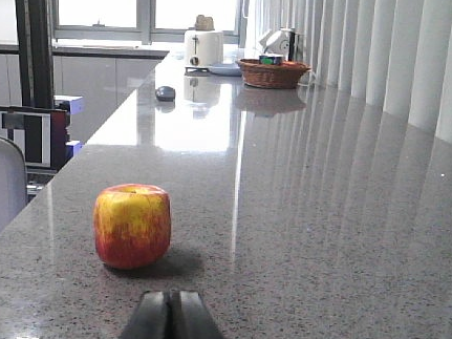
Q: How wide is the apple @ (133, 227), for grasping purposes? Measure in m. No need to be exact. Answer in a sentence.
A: Width-wise, the apple @ (133, 227) comes in at 0.06 m.
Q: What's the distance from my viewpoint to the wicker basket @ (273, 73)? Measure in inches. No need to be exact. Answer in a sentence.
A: Seen from the camera, the wicker basket @ (273, 73) lies at a depth of 66 in.
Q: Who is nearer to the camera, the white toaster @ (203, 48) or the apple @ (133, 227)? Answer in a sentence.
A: Between the white toaster @ (203, 48) and the apple @ (133, 227), the lens is nearest to the apple.
